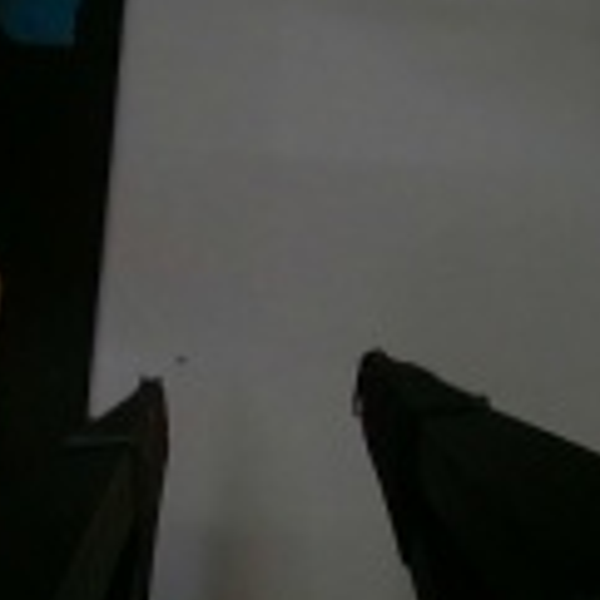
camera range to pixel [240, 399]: 20.6 centimeters.
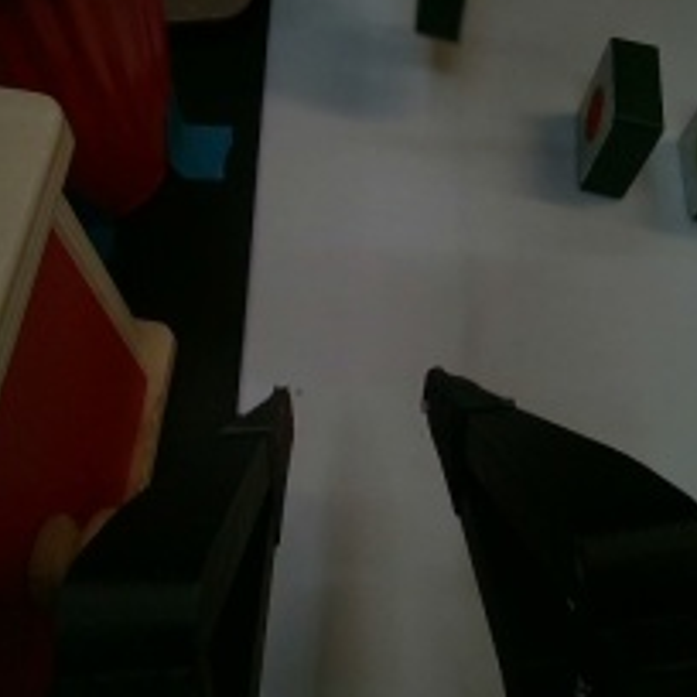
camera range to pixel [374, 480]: 20.3 centimeters.
